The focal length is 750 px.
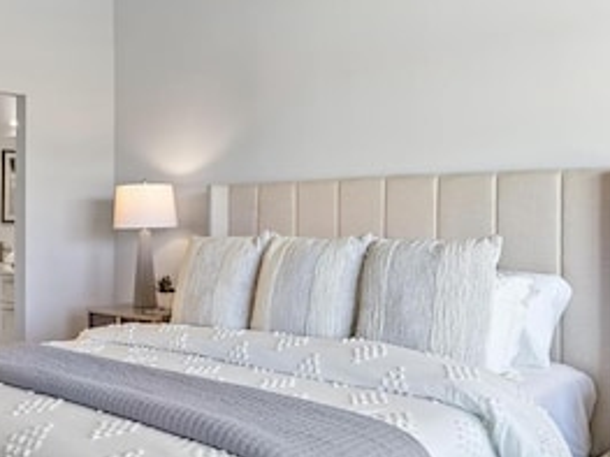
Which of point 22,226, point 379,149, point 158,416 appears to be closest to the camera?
point 158,416

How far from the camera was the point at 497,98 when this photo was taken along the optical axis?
327 cm

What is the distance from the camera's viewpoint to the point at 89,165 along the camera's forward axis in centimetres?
464

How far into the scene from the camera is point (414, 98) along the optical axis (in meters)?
3.50

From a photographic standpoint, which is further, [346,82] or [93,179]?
[93,179]

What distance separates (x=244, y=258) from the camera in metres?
3.30

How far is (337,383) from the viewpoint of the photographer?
7.86ft

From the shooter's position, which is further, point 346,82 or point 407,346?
point 346,82

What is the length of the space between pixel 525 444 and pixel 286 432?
2.36 feet

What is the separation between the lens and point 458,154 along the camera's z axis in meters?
3.37

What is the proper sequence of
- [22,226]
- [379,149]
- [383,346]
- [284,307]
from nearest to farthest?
[383,346] < [284,307] < [379,149] < [22,226]

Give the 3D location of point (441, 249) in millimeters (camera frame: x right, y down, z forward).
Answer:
(499, 75, 2792)

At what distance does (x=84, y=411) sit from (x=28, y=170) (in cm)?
276

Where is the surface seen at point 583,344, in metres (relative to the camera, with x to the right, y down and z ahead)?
(1.06, 0.44, 2.95)

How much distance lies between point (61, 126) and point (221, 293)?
190 cm

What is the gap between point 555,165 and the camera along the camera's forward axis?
10.3ft

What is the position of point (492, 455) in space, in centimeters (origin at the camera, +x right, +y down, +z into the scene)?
(50, 61, 207)

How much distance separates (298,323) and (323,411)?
1.01 m

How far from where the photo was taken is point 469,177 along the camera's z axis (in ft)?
10.6

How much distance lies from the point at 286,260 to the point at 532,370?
1.03 metres

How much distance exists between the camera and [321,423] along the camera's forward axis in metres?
1.82

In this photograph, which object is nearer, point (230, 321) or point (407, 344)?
point (407, 344)

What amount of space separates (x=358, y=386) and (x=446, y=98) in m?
1.58
